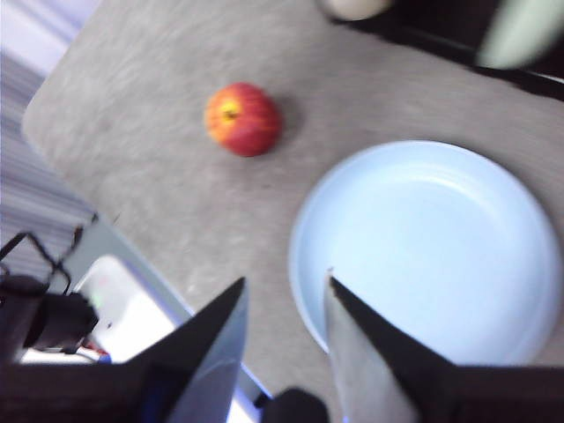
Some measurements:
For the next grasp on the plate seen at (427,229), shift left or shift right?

right

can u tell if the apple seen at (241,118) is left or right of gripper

left

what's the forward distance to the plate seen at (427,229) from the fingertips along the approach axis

roughly 7.5 inches

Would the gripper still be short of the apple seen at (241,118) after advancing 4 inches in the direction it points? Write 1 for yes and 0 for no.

1

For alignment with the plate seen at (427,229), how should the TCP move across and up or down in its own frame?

right by 4.6 inches, down by 2.5 inches

